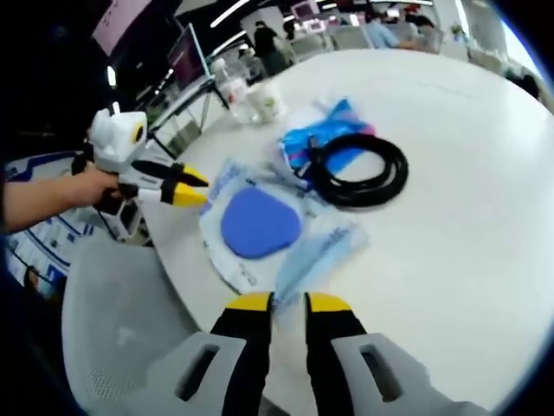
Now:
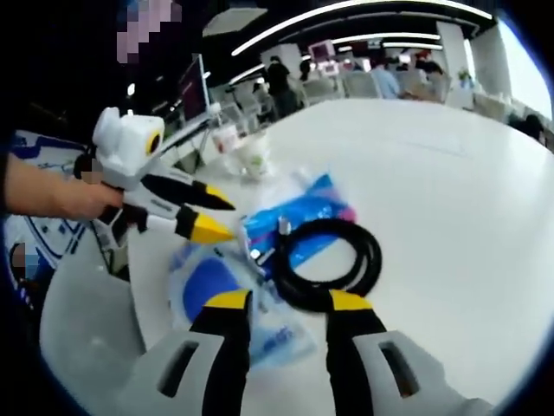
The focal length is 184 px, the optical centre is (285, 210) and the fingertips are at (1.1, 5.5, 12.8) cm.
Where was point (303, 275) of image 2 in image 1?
[344, 178]
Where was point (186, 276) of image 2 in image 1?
[220, 212]
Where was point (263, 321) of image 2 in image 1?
[314, 225]
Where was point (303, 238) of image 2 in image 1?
[334, 152]
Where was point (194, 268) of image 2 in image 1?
[227, 202]
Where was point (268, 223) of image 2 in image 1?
[301, 141]
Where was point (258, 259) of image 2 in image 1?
[298, 171]
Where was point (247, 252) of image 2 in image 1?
[285, 168]
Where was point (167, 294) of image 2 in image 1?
[201, 235]
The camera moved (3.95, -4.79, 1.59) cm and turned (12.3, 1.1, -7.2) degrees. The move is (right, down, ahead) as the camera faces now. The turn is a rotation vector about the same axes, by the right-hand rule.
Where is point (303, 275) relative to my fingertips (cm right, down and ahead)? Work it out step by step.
Same point in image 1: (344, 178)
Lens distortion: too large to triangulate
Depth ≈ 17.9 cm
Right of the camera ≈ 1.9 cm
Down from the camera ≈ 6.6 cm
Offset = (right, down, depth) - fingertips = (1.9, 6.6, 17.9) - (1.1, 5.5, 12.8) = (0.8, 1.1, 5.1) cm
Is that point where the fingertips would close? no
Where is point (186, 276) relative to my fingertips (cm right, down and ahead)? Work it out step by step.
Same point in image 1: (220, 212)
Lens distortion: too large to triangulate
Depth ≈ 20.8 cm
Right of the camera ≈ -13.2 cm
Down from the camera ≈ 8.8 cm
Offset = (right, down, depth) - fingertips = (-13.2, 8.8, 20.8) - (1.1, 5.5, 12.8) = (-14.3, 3.3, 8.0) cm
Is that point where the fingertips would close? no
